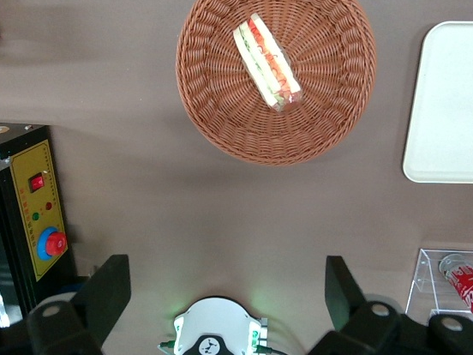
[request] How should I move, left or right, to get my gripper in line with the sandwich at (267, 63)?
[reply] Right.
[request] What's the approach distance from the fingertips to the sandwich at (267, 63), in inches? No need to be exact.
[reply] 12 in.
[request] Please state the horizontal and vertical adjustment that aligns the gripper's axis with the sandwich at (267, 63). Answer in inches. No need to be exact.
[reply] 1 in to the right, then 5 in up.
